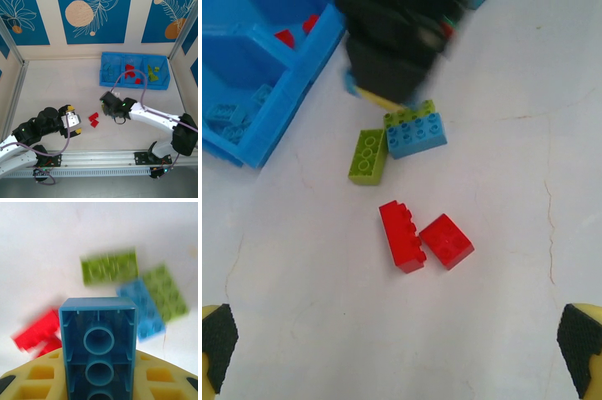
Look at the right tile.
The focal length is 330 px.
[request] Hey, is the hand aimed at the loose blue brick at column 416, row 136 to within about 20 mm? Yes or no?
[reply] no
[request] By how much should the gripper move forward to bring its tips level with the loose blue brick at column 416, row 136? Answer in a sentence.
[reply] I'd say 284 mm.
